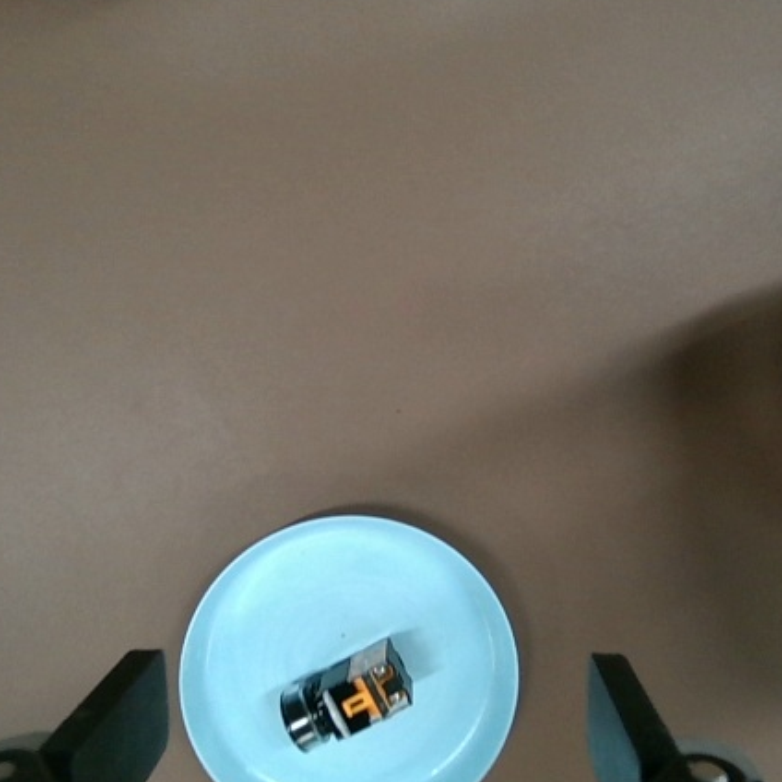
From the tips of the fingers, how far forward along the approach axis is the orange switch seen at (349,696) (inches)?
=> 7.9 inches
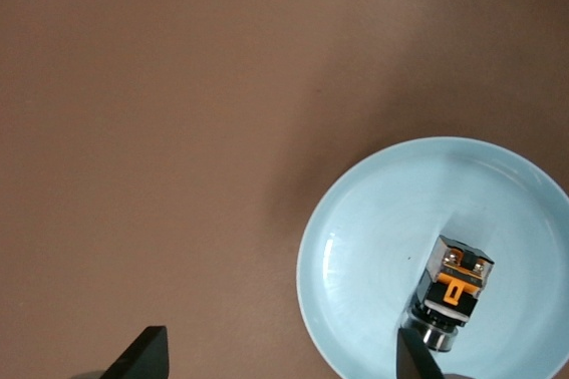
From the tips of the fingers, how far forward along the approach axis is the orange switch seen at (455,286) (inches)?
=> 2.6 inches
